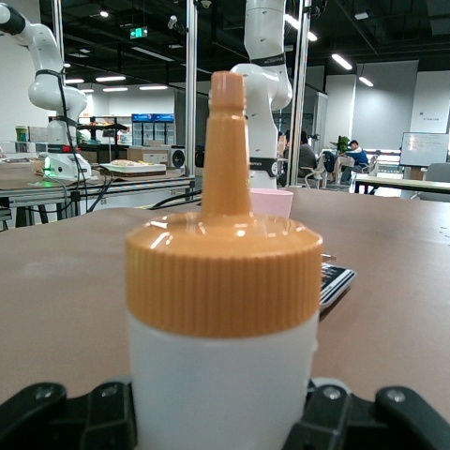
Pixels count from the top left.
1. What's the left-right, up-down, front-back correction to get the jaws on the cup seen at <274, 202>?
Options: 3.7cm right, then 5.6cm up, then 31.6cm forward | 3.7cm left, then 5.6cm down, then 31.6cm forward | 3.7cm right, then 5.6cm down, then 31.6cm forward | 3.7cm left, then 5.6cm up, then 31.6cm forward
3.7cm right, then 5.6cm up, then 31.6cm forward
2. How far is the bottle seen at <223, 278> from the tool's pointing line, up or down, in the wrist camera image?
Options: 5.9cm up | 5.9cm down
5.9cm up
